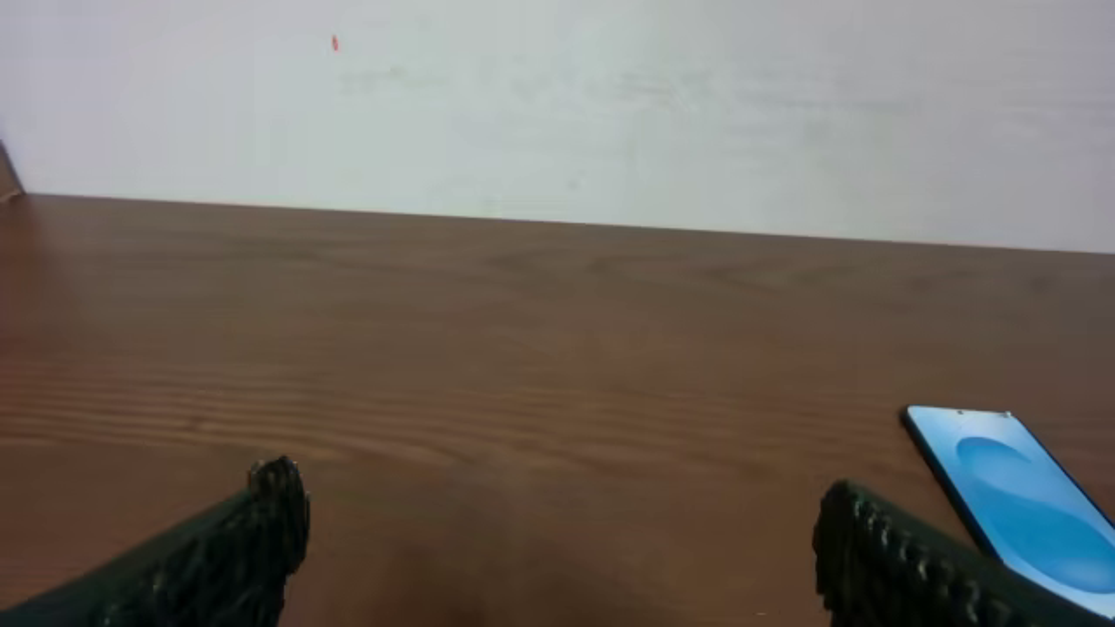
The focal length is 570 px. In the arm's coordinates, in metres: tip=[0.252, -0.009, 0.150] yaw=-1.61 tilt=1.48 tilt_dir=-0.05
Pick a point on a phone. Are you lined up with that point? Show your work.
Phone: at (1035, 523)
Where the gripper would land if it went straight down: below the image
Offset right in the image ≈ 0.265 m
Offset up in the image ≈ 0.133 m
Image right, in the arm's axes = (cos(yaw), sin(yaw)) = (cos(-1.61), sin(-1.61)) = (-0.039, -0.999)
Image up, in the arm's axes = (-sin(yaw), cos(yaw)) = (0.999, -0.039)
Move = offset right × image right + offset up × image up = 0.265 × (-0.039, -0.999) + 0.133 × (0.999, -0.039) = (0.123, -0.270) m
Goal = tip + move = (0.252, -0.009) + (0.123, -0.270) = (0.375, -0.279) m
Distance to move = √(0.123² + (-0.270)²) = 0.297 m
Lined up (within 0.02 m)? 0.297 ≥ 0.02, so no
